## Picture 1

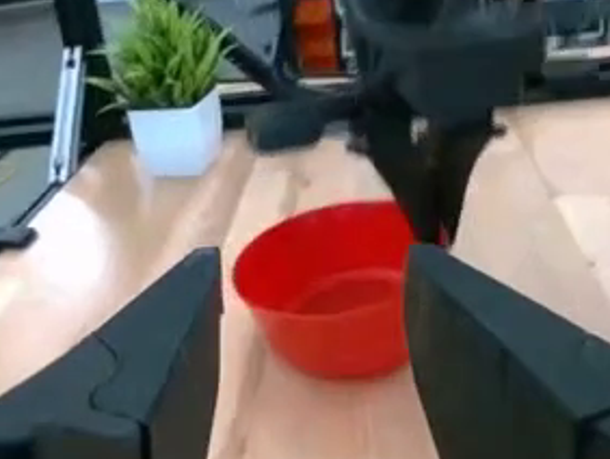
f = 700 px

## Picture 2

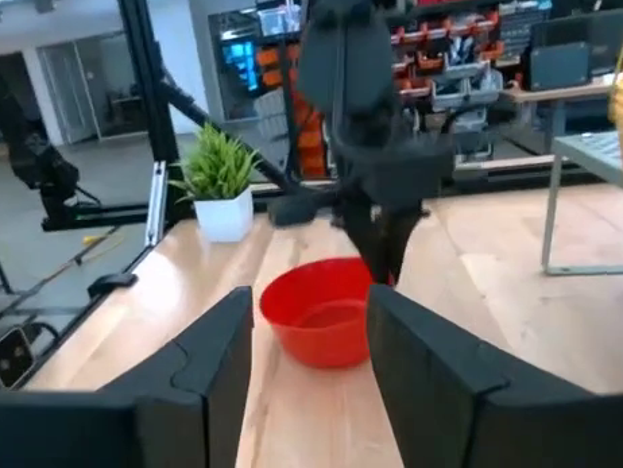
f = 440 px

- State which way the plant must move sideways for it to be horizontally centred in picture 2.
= right
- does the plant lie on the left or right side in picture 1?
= left
